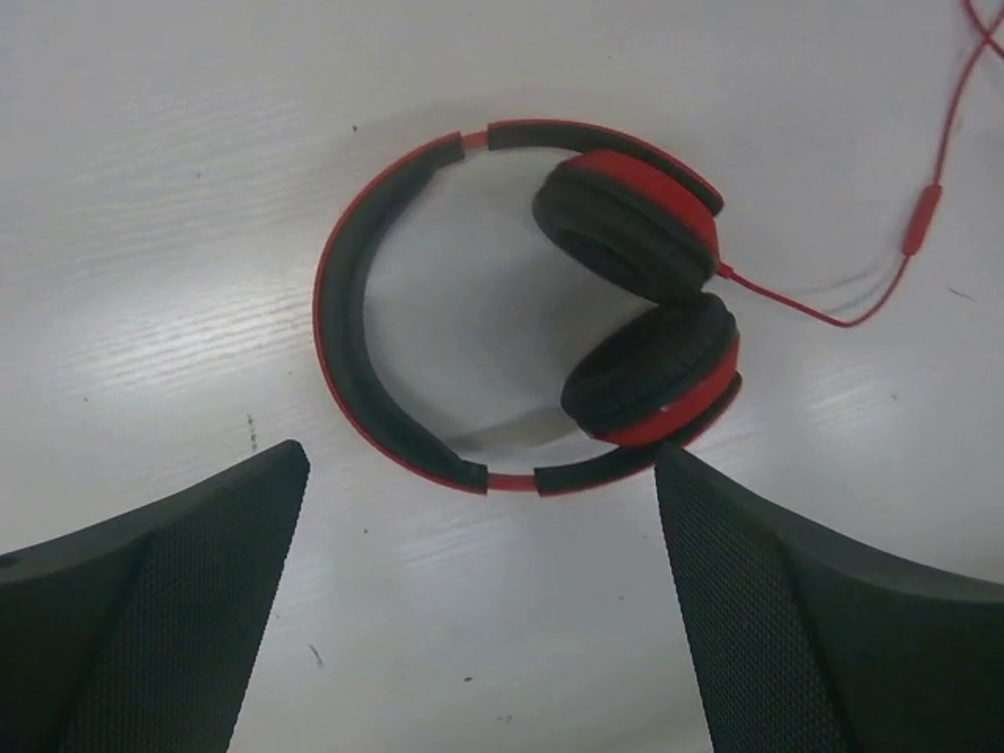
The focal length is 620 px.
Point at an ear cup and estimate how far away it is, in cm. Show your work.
Pixel: (656, 375)
Edge pixels: (581, 426), (735, 324)
Size in pixels = sqrt((735 - 581)^2 + (426 - 324)^2) = 185 px
Actual size: about 8.1 cm
Depth = focal length * actual size / size in pixels = 620 * 8.1 / 185 = 27.1 cm
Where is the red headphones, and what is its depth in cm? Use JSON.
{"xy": [622, 204], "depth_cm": 24.3}
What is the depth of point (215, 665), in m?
0.103
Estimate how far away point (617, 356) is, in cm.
28.7
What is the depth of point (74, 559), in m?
0.076
